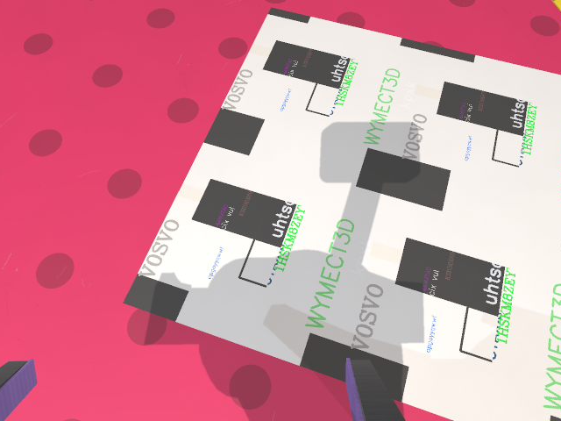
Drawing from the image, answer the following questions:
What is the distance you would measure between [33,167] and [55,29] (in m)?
0.106

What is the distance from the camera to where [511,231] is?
0.231 metres

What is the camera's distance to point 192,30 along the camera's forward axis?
0.974 ft

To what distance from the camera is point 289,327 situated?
0.212 metres

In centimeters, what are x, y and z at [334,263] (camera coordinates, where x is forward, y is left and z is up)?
(22.5, -2.7, -2.6)

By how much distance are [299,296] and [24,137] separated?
0.180 m

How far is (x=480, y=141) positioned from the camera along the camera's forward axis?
0.837 ft

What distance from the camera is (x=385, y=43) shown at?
289mm

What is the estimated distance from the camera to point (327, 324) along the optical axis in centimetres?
21.2

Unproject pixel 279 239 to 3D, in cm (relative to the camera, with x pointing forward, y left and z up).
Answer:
(23.1, 0.1, -1.4)

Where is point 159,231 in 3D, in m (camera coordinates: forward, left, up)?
(0.234, 0.062, -0.011)

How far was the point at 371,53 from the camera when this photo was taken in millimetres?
285

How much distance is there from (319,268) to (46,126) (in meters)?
0.177

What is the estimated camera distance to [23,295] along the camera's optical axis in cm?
22.1

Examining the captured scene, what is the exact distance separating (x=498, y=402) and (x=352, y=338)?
0.218 ft

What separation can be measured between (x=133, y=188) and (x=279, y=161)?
0.260ft

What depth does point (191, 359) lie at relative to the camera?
0.207 m
